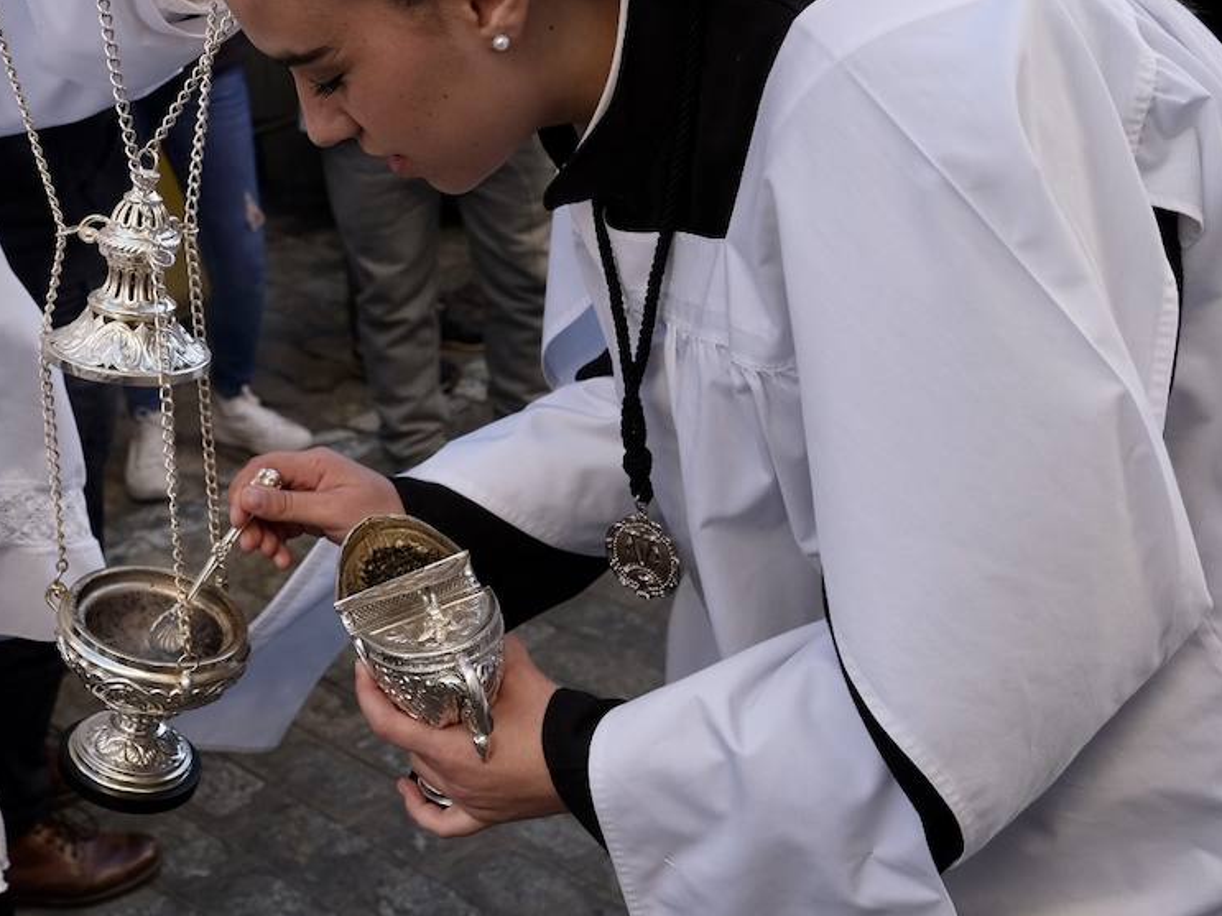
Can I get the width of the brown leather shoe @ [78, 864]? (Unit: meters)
The brown leather shoe @ [78, 864]: about 0.12m.

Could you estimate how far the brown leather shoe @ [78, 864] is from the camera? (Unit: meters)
I'd estimate 3.82m.

